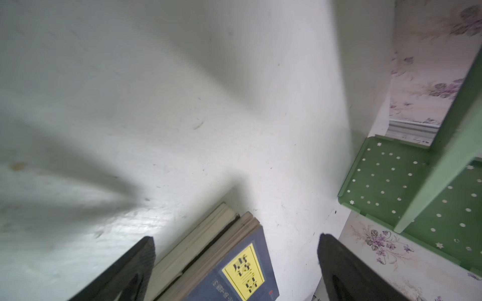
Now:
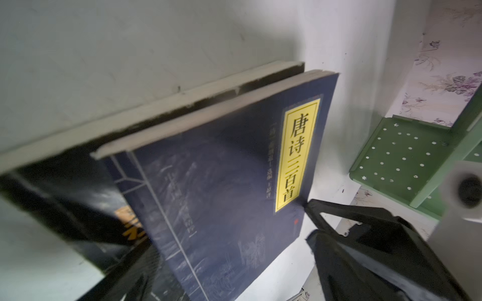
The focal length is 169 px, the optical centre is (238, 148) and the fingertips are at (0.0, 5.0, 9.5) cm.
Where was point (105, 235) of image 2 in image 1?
out of view
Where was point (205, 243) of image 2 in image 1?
out of view
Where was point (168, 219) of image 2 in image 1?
out of view
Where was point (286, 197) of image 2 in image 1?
[251, 290]
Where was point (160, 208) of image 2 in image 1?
out of view
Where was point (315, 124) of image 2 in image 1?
[256, 252]
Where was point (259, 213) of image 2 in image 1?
out of view
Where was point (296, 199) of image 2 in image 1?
[262, 283]
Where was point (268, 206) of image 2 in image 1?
out of view
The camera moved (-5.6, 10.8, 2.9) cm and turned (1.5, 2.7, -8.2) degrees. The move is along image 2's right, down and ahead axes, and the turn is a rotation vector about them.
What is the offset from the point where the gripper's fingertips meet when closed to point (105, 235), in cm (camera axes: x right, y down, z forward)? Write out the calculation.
Same point in image 1: out of view, so can't triangulate
Depth ≈ 8.1 cm
Right of the camera ≈ -6.3 cm
Down from the camera ≈ 3.9 cm
From the fingertips = (right, down, depth) - fingertips = (-6.3, 3.9, 8.1) - (0.0, 5.0, 9.5) = (-6.3, -1.1, -1.4) cm
Between the fingers? no
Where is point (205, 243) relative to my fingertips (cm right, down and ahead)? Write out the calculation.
Same point in image 1: out of view, so can't triangulate
Depth ≈ 10.7 cm
Right of the camera ≈ -2.1 cm
Down from the camera ≈ 5.6 cm
From the fingertips = (right, down, depth) - fingertips = (-2.1, 5.6, 10.7) - (0.0, 5.0, 9.5) = (-2.1, 0.6, 1.2) cm
Between the fingers? maybe
